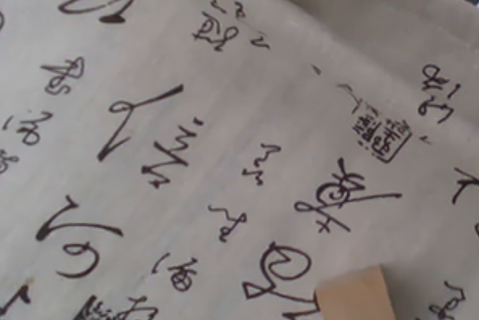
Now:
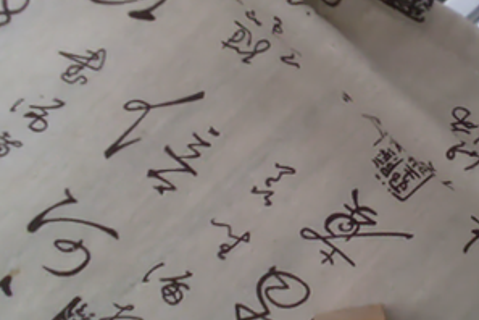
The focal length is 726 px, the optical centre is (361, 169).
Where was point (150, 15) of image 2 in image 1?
[120, 18]
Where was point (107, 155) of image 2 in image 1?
[100, 158]
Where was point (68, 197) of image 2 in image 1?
[70, 203]
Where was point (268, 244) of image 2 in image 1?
[265, 222]
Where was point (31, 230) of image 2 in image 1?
[39, 239]
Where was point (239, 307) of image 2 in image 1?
[246, 285]
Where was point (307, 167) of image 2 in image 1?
[291, 143]
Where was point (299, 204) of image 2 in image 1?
[289, 179]
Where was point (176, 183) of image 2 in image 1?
[169, 175]
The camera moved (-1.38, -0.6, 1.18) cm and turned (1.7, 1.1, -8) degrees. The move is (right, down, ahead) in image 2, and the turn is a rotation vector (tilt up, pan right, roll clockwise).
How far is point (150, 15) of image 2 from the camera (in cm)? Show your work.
In image 1: (120, 18)
Lens distortion: small
With the camera's turn undone = (120, 18) rotated by (-1.7, -1.1, 8) degrees = (128, 6)
Disparity in x = 128 - 150 = -22 px
Pixels from centre = 128 - 361 = -233 px
Depth = (focal length * move right - pixels from centre * move ahead) / disparity = (726 * (-1.38) - (-233) * 1.18) / (-22) = (-1001.88 - (-274.94)) / (-22) = -726.94 / (-22) = 33.0 cm
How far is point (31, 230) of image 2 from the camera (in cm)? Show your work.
In image 1: (39, 239)
Lens distortion: small
With the camera's turn undone = (39, 239) rotated by (-1.7, -1.1, 8) degrees = (13, 214)
Disparity in x = 13 - 31 = -18 px
Pixels from centre = 13 - 361 = -348 px
Depth = (focal length * move right - pixels from centre * move ahead) / disparity = (726 * (-1.38) - (-348) * 1.18) / (-18) = (-1001.88 - (-410.64)) / (-18) = -591.24 / (-18) = 32.8 cm
